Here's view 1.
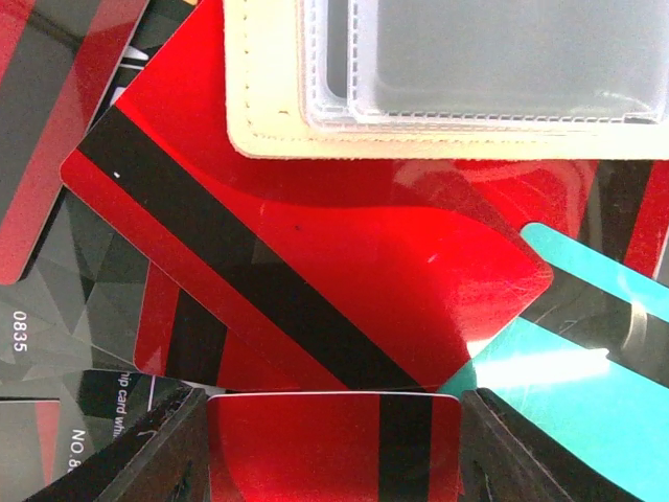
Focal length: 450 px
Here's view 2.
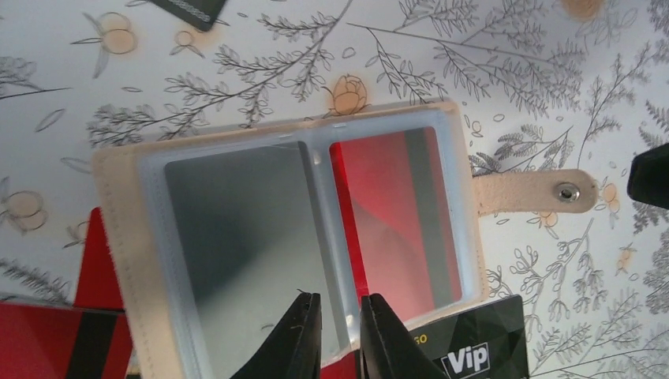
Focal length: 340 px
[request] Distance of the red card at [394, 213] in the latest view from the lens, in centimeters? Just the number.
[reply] 15.3
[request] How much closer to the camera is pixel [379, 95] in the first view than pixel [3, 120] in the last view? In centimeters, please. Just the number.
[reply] 4.1
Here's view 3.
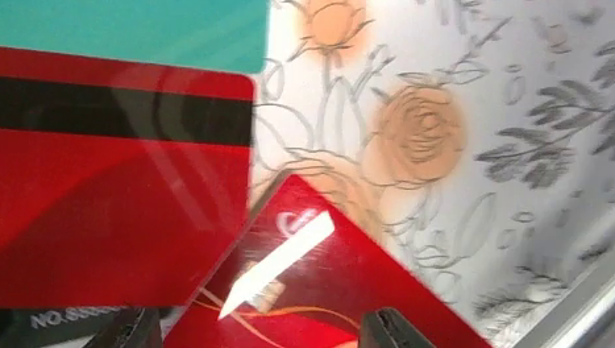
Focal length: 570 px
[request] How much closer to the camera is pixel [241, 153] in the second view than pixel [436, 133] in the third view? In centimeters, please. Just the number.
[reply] 3.2
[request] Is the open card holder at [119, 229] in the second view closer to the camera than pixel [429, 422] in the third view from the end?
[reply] No
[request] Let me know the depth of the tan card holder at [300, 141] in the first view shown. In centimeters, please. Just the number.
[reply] 8.0
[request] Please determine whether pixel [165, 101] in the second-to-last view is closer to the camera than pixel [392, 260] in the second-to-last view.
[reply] Yes
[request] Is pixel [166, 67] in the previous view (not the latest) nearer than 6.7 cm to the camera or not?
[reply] No
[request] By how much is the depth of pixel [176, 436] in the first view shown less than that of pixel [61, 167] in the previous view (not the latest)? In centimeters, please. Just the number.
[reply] 4.5
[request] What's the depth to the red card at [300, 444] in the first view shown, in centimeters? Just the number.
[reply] 9.5
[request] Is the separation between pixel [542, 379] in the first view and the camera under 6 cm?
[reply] No
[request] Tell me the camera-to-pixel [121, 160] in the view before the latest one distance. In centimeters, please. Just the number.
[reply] 11.6
